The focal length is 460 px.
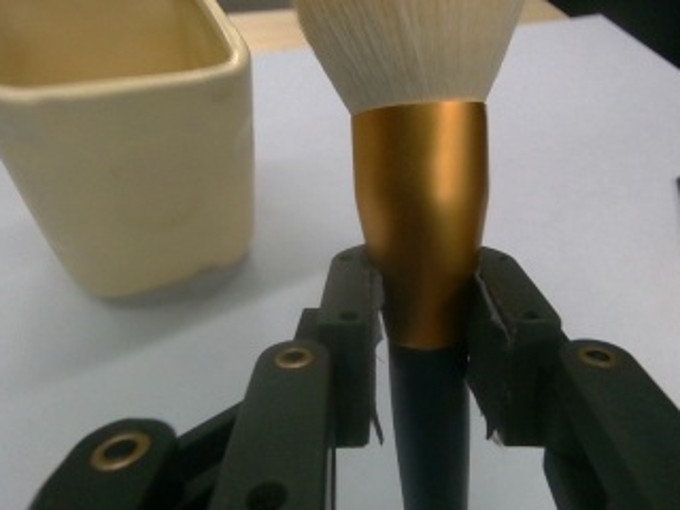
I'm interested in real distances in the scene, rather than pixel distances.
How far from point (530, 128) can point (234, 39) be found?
0.866ft

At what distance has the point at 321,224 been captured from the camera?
0.264m

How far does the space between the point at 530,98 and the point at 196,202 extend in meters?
0.311

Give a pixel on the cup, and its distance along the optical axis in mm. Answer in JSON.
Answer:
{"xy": [107, 160], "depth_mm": 157}

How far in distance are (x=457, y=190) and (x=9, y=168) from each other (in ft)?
0.507

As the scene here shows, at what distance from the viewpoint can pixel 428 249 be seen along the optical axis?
0.073 m

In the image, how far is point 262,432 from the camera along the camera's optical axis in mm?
56

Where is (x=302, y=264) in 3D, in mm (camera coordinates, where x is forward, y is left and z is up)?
(245, 19, -5)

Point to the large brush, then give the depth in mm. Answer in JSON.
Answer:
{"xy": [421, 213], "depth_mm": 71}

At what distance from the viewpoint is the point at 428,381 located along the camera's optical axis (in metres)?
0.080

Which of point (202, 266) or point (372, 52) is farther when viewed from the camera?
point (202, 266)

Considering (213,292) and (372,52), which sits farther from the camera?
(213,292)

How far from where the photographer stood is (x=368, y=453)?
0.190 meters

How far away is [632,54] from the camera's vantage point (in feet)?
1.522

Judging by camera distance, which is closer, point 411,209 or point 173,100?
point 411,209

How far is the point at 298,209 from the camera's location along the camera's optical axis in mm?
268

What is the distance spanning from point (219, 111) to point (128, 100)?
0.029 m

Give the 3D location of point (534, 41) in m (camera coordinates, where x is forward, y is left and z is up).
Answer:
(0.449, -0.196, 0.216)

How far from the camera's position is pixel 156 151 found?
162 mm
